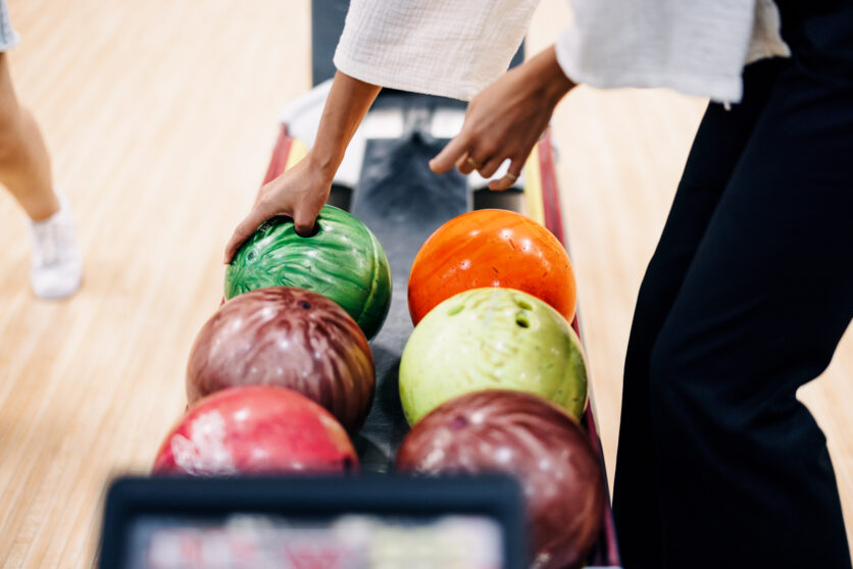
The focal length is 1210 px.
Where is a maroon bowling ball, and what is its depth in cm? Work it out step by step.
Position in the image: (287, 352)
Edges: (199, 335), (372, 368)
Span in the image = √((372 - 199)² + (368 - 335)²) = 176 px
Physical span ≈ 20.0 cm
Distance = focal length × physical span / span in the image = 1210 × 20.0 / 176 = 137.5 cm
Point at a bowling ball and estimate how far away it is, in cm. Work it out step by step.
Position in the image: (256, 436)
Edges: (164, 441), (346, 434)
Span in the image = √((346 - 164)² + (441 - 434)²) = 182 px
Physical span ≈ 18.5 cm
Distance = focal length × physical span / span in the image = 1210 × 18.5 / 182 = 123.0 cm
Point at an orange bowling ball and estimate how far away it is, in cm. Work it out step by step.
Position in the image: (491, 262)
Edges: (413, 264), (568, 260)
Span in the image = √((568 - 413)² + (264 - 260)²) = 155 px
Physical span ≈ 20.1 cm
Distance = focal length × physical span / span in the image = 1210 × 20.1 / 155 = 156.9 cm
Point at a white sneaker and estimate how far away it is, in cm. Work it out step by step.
Position in the image: (55, 255)
Edges: (54, 299), (57, 192)
Span in the image = √((57 - 54)² + (299 - 192)²) = 107 px
Physical span ≈ 20.0 cm
Distance = focal length × physical span / span in the image = 1210 × 20.0 / 107 = 226.2 cm
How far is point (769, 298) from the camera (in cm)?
122.7
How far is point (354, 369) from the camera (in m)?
1.379
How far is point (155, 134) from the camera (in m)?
2.859
